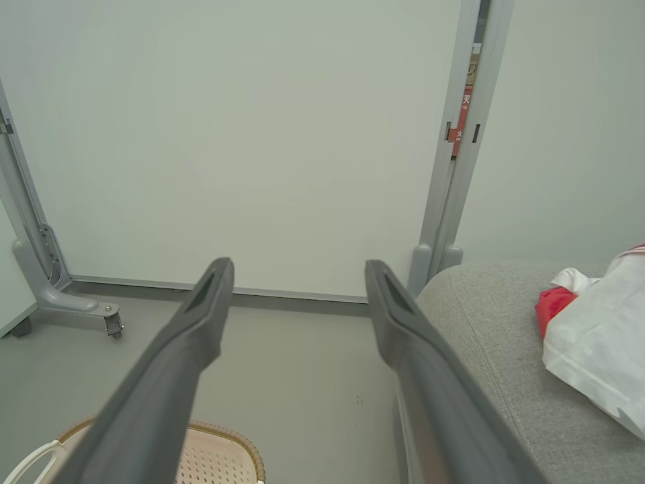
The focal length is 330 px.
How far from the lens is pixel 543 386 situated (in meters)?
0.31

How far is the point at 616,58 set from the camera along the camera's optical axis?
23.52 inches

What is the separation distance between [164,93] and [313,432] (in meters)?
0.73

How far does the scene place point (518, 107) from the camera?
2.113ft

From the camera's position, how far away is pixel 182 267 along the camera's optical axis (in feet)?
2.74

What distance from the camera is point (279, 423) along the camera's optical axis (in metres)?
0.61

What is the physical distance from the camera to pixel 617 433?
0.26m

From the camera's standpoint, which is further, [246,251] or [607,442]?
[246,251]

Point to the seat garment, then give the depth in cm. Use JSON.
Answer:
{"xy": [630, 342], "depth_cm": 26.3}

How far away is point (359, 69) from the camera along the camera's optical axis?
625 mm

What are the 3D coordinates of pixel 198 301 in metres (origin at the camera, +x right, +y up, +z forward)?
(-0.035, -0.017, 0.089)

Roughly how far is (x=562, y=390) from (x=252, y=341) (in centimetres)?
63.3

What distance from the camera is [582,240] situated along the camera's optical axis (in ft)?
2.46

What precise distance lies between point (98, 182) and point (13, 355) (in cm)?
46.6

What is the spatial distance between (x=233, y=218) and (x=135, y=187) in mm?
247

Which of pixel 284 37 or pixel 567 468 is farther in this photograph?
pixel 284 37

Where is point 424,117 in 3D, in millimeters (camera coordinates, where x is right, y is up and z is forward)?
(196, 240, 660)

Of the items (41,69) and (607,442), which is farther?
(41,69)
